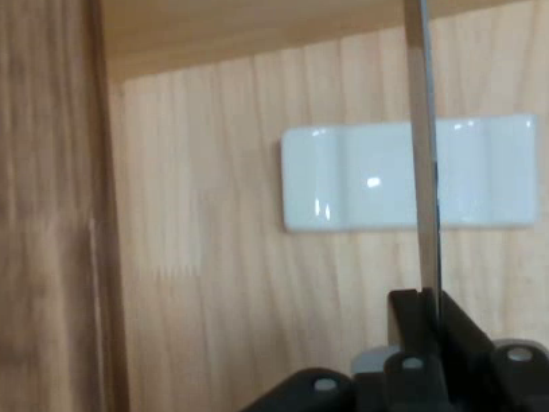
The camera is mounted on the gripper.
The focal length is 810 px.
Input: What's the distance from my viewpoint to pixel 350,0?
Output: 12.7 inches.
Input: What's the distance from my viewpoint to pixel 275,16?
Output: 13.0 inches.
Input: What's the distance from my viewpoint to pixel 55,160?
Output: 10.5 inches.
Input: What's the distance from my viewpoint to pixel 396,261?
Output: 13.2 inches.
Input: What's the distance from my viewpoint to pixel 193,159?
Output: 14.5 inches.
